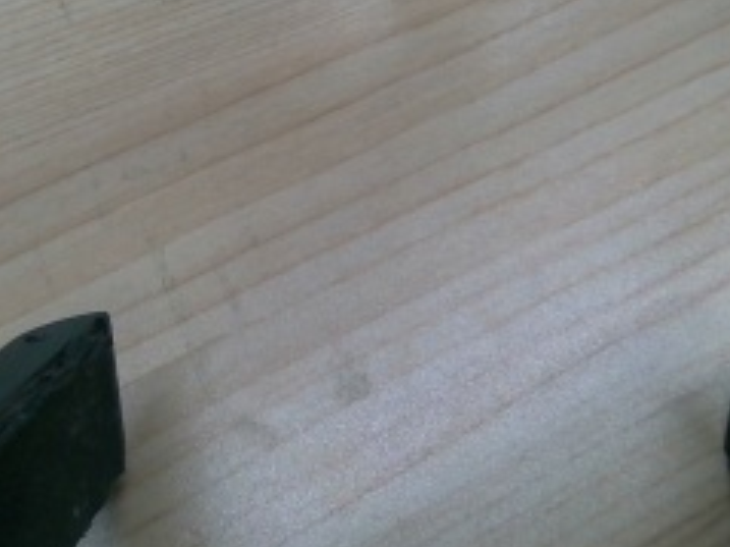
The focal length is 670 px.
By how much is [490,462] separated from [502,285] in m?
0.029

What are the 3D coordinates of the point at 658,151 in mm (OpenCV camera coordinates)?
(53, -22, 121)

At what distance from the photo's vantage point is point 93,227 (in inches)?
4.67

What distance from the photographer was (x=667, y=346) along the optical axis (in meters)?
0.105

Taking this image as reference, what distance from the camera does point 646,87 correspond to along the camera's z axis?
0.128 m

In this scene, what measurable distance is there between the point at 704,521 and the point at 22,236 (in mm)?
120

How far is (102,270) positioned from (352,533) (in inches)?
2.42

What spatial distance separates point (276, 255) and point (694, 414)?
0.071 metres

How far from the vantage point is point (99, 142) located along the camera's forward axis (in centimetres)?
12.7

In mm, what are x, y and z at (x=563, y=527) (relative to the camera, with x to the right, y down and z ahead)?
(28, 36, 94)

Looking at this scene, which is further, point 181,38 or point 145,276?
point 181,38

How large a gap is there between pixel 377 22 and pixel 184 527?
10.2cm

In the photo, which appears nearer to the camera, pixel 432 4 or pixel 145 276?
pixel 145 276

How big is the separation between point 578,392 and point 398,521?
0.034 meters

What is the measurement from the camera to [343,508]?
96 millimetres

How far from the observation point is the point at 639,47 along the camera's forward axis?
0.132m

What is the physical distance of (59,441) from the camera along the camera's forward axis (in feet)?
0.235

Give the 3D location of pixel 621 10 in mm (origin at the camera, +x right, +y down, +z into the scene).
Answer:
(52, -53, 137)

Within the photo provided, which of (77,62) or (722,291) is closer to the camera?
(722,291)

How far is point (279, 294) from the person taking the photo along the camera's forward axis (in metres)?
0.111

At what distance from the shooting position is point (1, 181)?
12.4cm
